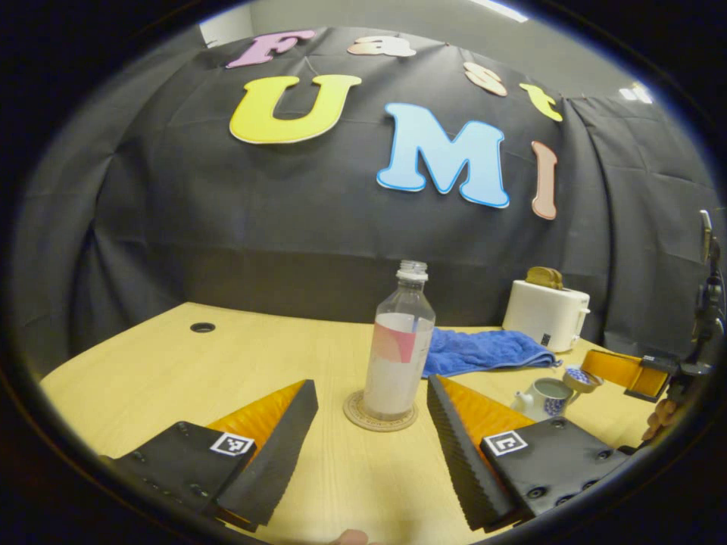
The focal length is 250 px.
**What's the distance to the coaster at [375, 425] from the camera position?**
approximately 23.1 cm

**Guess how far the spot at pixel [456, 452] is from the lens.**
approximately 6.6 cm

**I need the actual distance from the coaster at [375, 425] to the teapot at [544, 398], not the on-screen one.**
approximately 20.0 cm

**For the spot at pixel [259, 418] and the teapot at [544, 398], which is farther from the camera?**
the teapot at [544, 398]

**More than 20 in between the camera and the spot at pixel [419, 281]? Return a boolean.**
false

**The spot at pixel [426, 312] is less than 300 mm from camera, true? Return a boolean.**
true

